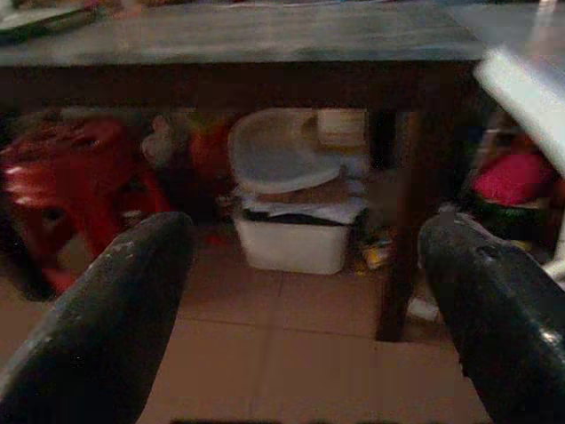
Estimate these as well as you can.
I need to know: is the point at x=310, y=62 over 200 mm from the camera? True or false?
true
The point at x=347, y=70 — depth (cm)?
46.4 cm
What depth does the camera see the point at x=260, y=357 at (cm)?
86.0 cm
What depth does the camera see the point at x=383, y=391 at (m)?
0.776 m
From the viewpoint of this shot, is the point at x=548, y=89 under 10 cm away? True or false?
false
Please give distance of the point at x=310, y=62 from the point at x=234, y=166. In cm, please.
57.6 cm
